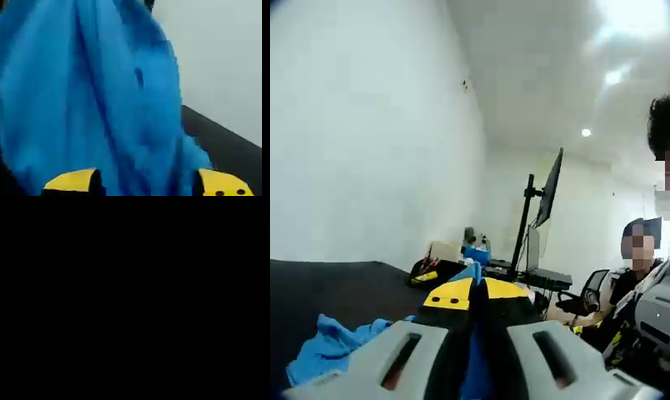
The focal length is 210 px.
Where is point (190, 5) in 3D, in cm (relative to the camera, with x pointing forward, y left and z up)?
(85.5, -26.1, 40.7)

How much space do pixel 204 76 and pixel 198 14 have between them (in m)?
0.274

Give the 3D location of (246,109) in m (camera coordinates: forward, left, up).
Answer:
(0.598, -0.356, -0.044)

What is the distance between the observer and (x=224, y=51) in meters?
0.692

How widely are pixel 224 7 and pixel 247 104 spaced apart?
382 millimetres

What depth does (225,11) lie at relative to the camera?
0.698 m

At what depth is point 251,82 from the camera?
592 millimetres

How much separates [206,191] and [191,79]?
2.492 feet

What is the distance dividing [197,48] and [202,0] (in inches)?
8.81

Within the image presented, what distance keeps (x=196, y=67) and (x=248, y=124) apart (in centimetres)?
31.2

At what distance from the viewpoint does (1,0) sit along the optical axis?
0.283 m

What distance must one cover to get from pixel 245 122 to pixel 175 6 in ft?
2.104

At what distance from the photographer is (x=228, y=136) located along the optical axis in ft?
1.844

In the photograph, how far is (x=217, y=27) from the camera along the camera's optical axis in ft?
2.365

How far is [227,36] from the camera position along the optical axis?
0.684 metres

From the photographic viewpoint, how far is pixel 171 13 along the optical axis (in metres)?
0.959

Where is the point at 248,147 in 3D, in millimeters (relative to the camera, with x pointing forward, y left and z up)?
(494, -304, -141)

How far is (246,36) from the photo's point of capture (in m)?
0.618
